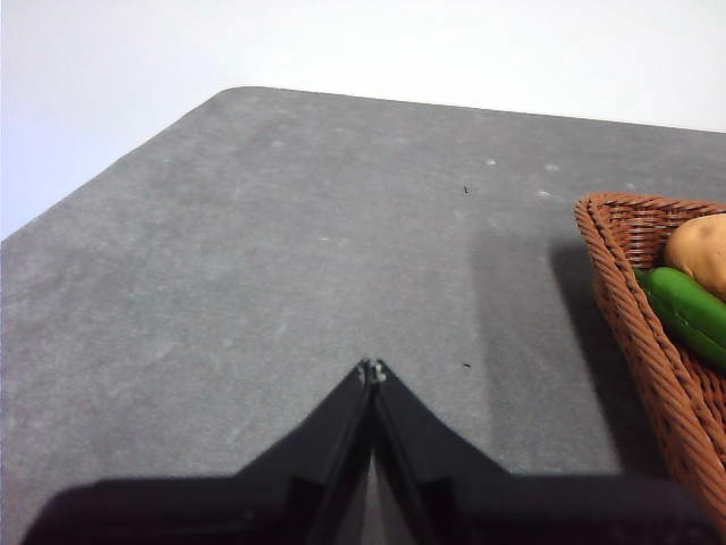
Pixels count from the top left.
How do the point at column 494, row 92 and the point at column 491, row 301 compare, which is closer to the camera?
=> The point at column 491, row 301 is closest.
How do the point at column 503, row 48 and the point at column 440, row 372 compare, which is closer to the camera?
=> The point at column 440, row 372 is closest.
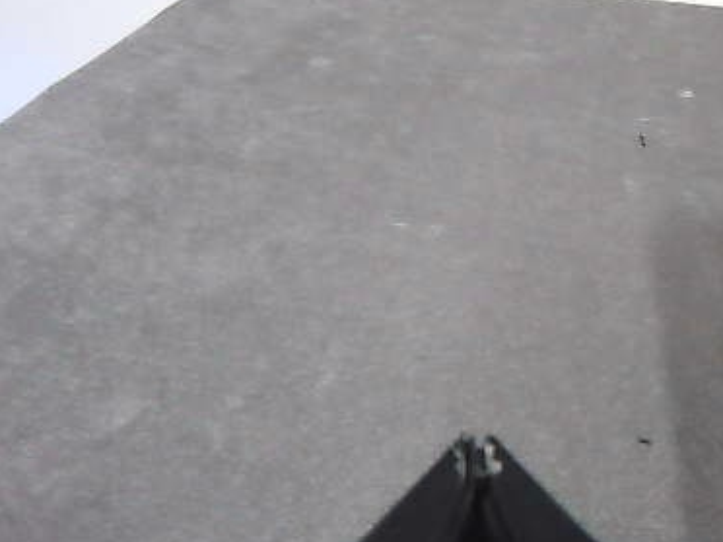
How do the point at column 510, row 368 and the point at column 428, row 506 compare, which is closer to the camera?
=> The point at column 428, row 506 is closest.
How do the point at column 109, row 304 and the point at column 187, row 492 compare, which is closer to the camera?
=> The point at column 187, row 492 is closest.
